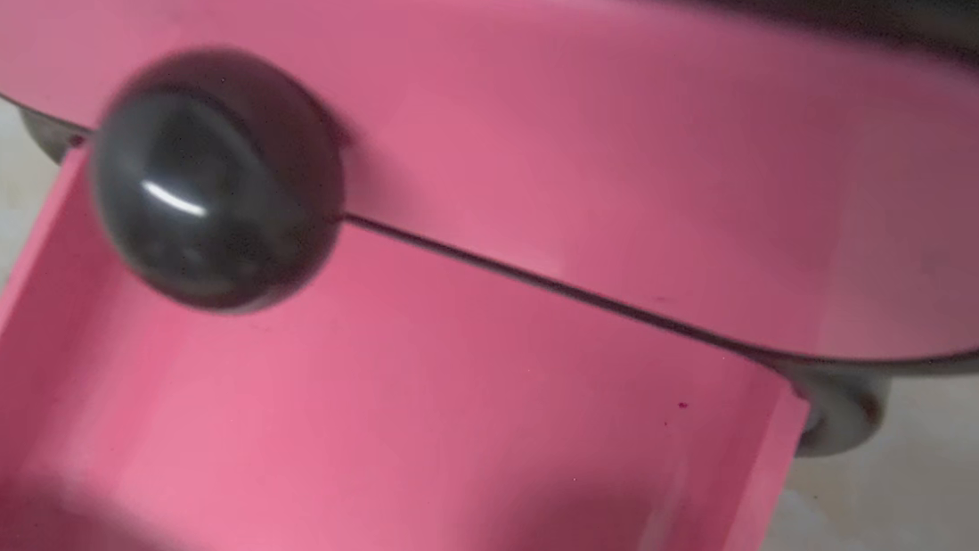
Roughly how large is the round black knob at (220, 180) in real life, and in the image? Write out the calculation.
Real size ~ 2.8 cm
Edges: (132, 269), (307, 94)
Size in the image = sqrt((307 - 132)**2 + (269 - 94)**2) = 247 px
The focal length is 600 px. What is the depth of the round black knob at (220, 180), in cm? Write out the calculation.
Depth = focal length * real size / size in the image = 600 * 2.8 / 247 = 6.8 cm
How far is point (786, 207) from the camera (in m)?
0.060
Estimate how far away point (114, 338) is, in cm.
16.4
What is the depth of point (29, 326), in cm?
15.0
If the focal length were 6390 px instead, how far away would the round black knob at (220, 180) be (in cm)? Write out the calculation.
Depth = focal length * real size / size in the image = 6390 * 2.8 / 247 = 72.4 cm
